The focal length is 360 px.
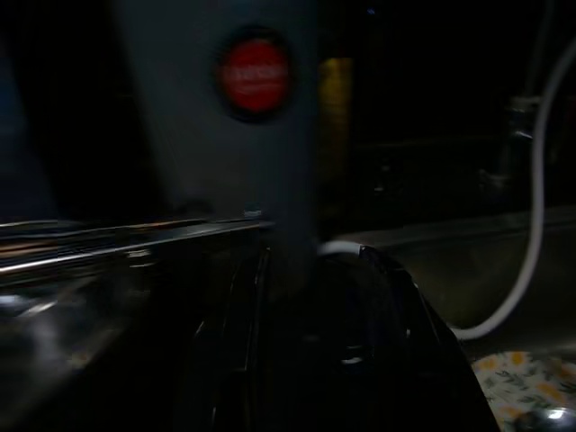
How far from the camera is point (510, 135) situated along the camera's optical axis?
1.432ft

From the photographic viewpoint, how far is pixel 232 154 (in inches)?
8.19

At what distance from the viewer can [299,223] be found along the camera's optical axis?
24.5 centimetres

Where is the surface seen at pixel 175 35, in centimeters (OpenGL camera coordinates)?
(-5.9, 9.5, -18.0)

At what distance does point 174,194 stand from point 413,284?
0.175m

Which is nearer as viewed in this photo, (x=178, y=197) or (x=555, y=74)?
(x=178, y=197)

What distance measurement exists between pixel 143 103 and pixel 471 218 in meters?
0.364

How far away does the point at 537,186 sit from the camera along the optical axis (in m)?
0.399

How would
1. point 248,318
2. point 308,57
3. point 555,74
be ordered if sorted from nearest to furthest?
point 248,318
point 308,57
point 555,74

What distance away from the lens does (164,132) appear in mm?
206

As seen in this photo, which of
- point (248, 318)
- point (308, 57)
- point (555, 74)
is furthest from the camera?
point (555, 74)

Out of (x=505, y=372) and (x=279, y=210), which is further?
(x=505, y=372)

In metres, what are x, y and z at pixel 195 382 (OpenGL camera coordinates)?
(-0.017, -0.029, -0.064)

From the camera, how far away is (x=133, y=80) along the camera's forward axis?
0.197m

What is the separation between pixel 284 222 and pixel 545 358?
39.0 centimetres

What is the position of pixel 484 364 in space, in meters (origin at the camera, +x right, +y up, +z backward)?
(0.227, -0.170, -0.411)

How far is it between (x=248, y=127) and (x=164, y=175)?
6.3 centimetres

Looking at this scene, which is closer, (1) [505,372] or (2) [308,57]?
(2) [308,57]

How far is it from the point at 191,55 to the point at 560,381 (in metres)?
0.488

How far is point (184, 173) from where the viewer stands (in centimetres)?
21.6

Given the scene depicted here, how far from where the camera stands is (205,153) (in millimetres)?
208

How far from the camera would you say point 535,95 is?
0.409 metres

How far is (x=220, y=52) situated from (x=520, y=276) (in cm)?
40.6
